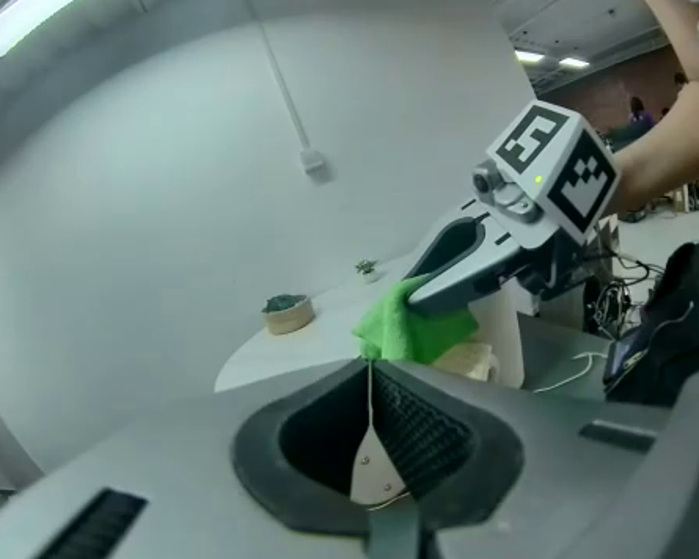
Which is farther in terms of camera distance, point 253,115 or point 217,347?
point 217,347

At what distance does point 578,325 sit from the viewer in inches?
46.07

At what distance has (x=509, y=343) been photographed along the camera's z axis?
0.891m

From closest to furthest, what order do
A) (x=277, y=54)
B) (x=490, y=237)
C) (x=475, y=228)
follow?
(x=490, y=237), (x=475, y=228), (x=277, y=54)

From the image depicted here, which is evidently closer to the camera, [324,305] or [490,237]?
[490,237]

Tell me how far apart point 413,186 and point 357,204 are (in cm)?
32.8

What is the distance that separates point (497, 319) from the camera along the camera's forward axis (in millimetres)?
842

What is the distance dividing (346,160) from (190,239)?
79.1 centimetres

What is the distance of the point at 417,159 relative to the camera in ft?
3.635

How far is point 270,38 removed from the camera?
2.607 feet

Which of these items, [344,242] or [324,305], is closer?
[324,305]

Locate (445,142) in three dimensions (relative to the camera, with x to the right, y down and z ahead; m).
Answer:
(0.543, -0.767, 1.131)

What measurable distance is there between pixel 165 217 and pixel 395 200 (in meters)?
1.076

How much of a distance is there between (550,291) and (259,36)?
59.01 inches

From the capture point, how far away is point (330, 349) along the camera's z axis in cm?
63.8

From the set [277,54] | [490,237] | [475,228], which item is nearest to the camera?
[490,237]

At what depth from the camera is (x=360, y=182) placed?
1.062 meters

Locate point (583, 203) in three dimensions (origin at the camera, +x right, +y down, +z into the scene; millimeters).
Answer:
(150, -43, 107)

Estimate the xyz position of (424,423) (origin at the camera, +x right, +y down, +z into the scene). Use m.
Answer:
(0.026, 0.052, 0.078)

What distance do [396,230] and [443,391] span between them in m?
1.126

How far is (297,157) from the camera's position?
968 mm

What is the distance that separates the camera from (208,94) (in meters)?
0.802

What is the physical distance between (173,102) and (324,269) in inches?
42.26
